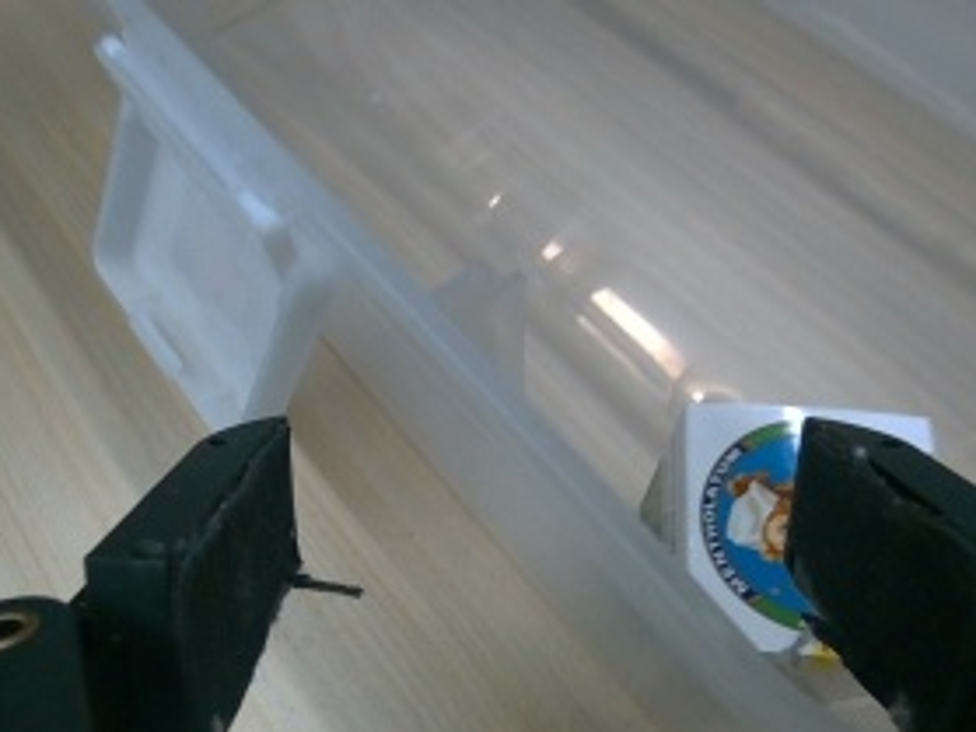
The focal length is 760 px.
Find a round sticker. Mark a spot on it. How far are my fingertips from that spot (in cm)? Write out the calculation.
Where the fingertips would meet: pixel (534, 464), depth ≈ 11.2 cm
Round sticker: pixel (750, 478), depth ≈ 13.5 cm
Forward = object depth - fingertip depth = 13.5 - 11.2 = 2.3 cm
Right of the fingertips ≈ 4.0 cm
Down from the fingertips ≈ 0.4 cm
Total distance = √(forward² + right² + down²) = √(2.3² + 4.0² + 0.4²) = 4.6 cm
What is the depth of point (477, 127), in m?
0.264
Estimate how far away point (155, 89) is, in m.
0.138
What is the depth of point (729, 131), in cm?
25.8
